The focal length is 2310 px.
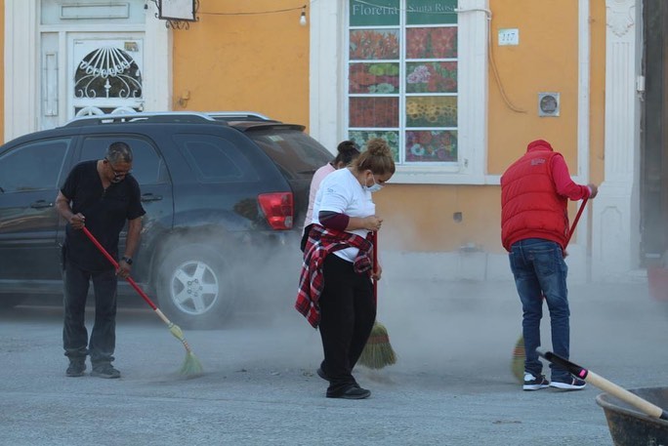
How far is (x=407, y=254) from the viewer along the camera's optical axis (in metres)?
27.5

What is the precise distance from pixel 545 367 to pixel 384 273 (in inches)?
371

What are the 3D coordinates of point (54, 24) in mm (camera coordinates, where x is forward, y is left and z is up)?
(30067, 3648, 2585)

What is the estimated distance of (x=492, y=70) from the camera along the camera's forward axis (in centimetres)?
2706

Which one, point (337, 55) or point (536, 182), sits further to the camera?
point (337, 55)

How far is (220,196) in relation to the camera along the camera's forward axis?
2057 centimetres

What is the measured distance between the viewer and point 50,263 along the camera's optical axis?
69.5 feet

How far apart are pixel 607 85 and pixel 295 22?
13.8ft

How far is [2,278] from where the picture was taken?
2161 cm

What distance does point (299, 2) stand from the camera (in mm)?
28179

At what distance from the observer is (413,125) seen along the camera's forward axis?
28045mm

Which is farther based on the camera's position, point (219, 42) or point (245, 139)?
point (219, 42)

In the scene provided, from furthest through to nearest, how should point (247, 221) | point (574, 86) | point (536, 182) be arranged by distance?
point (574, 86) > point (247, 221) > point (536, 182)

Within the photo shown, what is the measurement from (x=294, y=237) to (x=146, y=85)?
31.3 feet

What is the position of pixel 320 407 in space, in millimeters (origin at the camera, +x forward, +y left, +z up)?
(13874, 79, -1110)

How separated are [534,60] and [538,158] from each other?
11.8 m

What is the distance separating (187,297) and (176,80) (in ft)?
29.3

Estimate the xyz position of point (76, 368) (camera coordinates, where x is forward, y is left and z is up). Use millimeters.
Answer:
(16283, 1817, -1027)

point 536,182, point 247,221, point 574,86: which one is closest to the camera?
point 536,182

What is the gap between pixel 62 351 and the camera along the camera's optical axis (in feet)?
60.5

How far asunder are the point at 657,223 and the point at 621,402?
59.4 ft

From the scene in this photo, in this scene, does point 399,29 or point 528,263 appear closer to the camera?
point 528,263

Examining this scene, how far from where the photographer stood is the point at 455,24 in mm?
27539
